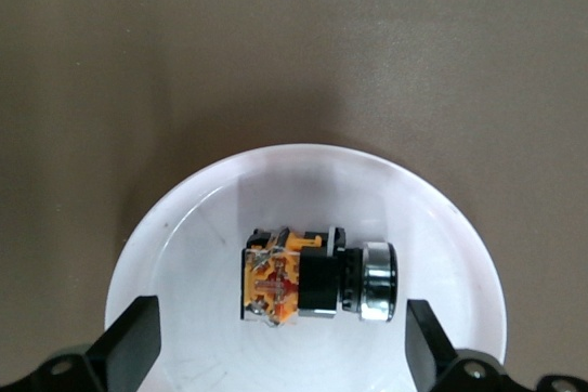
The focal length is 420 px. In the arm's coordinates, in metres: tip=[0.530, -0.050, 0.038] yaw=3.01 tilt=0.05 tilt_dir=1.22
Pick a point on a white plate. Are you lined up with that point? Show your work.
White plate: at (442, 220)
Spot straight below the gripper: (288, 292)
Offset right in the picture ≈ 0.068 m
Offset up in the picture ≈ 0.025 m
Picture right, in the arm's axes = (cos(yaw), sin(yaw)) = (cos(3.01), sin(3.01)) = (-0.991, 0.131)
Picture up, in the arm's axes = (-sin(yaw), cos(yaw)) = (-0.131, -0.991)
Move = offset right · picture right + offset up · picture up = 0.068 · (-0.991, 0.131) + 0.025 · (-0.131, -0.991) = (-0.071, -0.016) m
New position = tip + move = (0.530, -0.050) + (-0.071, -0.016) = (0.459, -0.066) m
Distance to move = √((-0.071)² + (-0.016)²) = 0.073 m
Lined up (within 0.02 m)? 0.073 ≥ 0.02, so no
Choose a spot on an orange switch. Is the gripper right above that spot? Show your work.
Orange switch: at (314, 274)
Spot straight below the gripper: (288, 292)
Offset right in the picture ≈ 0.011 m
Offset up in the picture ≈ 0.009 m
Picture right, in the arm's axes = (cos(yaw), sin(yaw)) = (cos(3.01), sin(3.01)) = (-0.991, 0.131)
Picture up, in the arm's axes = (-sin(yaw), cos(yaw)) = (-0.131, -0.991)
Move = offset right · picture right + offset up · picture up = 0.011 · (-0.991, 0.131) + 0.009 · (-0.131, -0.991) = (-0.012, -0.007) m
New position = tip + move = (0.530, -0.050) + (-0.012, -0.007) = (0.518, -0.057) m
Distance to move = √((-0.012)² + (-0.007)²) = 0.014 m
Lined up (within 0.02 m)? 0.014 < 0.02, so yes
